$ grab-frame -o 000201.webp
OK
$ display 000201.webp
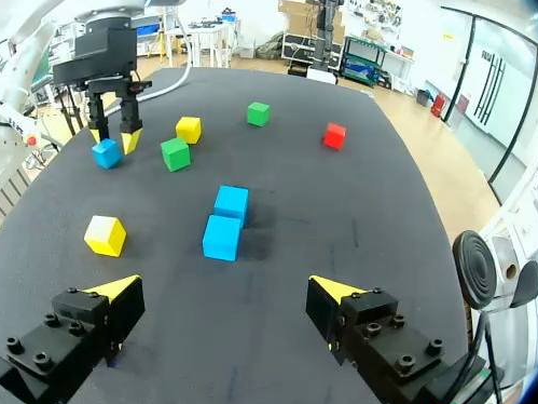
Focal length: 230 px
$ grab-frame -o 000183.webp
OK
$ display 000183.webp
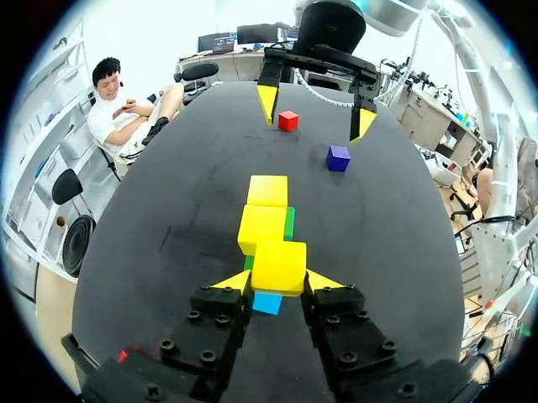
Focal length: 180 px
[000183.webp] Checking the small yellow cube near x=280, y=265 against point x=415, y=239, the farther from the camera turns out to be point x=415, y=239.
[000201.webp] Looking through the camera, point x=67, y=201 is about 8.5 in away.
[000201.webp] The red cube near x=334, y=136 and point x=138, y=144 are 12.4 in apart.
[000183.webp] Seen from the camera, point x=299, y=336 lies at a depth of 5.8 in.
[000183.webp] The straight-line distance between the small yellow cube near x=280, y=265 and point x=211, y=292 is 1.7 in.
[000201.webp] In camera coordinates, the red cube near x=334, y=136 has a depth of 13.8 in.
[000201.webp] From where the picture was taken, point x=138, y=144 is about 12.2 in away.
